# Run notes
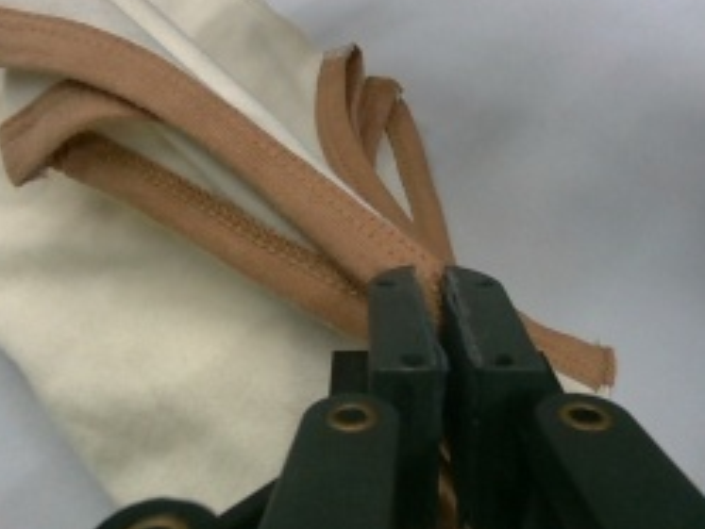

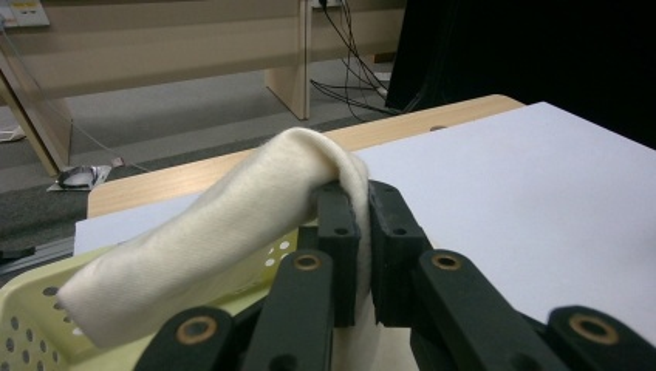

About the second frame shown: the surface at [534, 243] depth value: 367 millimetres
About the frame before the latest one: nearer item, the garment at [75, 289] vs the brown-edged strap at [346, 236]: The brown-edged strap
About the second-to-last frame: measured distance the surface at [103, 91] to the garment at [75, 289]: 60 millimetres
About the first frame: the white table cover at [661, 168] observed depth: 244 millimetres
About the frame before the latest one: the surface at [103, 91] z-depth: 123 millimetres
